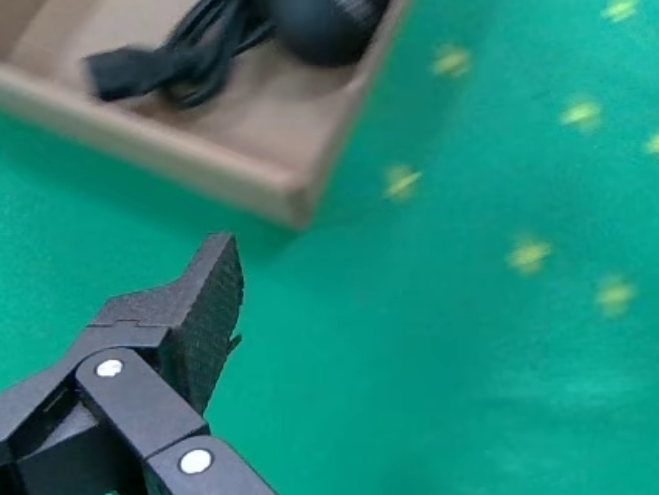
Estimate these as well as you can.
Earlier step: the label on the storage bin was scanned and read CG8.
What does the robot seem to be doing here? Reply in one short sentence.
It seems to be moving its gripper near an open box that holds a black cable, perhaps to pick or place items.
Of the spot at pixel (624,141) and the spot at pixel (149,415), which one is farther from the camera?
The spot at pixel (624,141)
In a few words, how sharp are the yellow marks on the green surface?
Blurry, with soft edges.
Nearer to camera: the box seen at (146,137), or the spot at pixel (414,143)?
The box seen at (146,137)
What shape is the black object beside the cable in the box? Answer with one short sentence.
The part of it in view looks rounded, like a ball or dome.
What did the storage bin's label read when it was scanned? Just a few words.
CG8
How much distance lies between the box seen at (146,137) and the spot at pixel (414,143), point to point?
4.9 in
